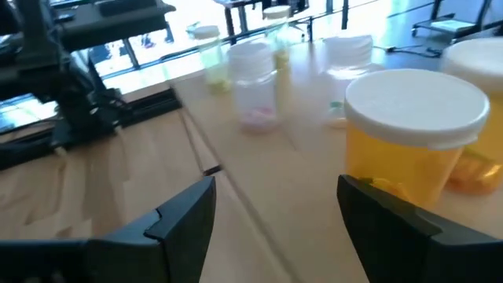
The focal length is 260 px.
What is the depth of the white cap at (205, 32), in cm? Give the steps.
Physical size ~ 2.2 cm
Edge pixels: (193, 33), (218, 31)
Apparent size = sqrt((218 - 193)**2 + (33 - 31)**2) = 25 px
Distance from the camera = focal length * physical size / apparent size = 260 * 2.2 / 25 = 22.9 cm
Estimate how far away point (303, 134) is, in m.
0.20
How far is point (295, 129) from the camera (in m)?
0.20
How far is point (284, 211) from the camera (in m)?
0.14
